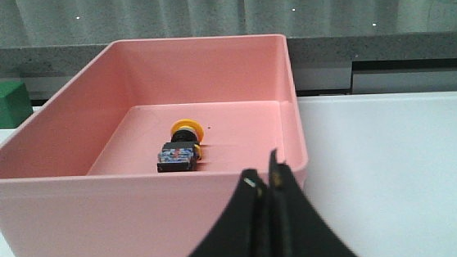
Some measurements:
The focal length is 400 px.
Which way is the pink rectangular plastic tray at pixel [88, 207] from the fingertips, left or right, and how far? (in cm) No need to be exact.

Probably 13 centimeters left.

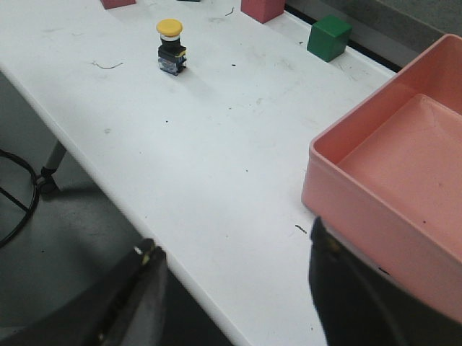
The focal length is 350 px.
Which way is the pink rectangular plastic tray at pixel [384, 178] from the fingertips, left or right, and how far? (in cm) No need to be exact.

Probably 19 centimeters right.

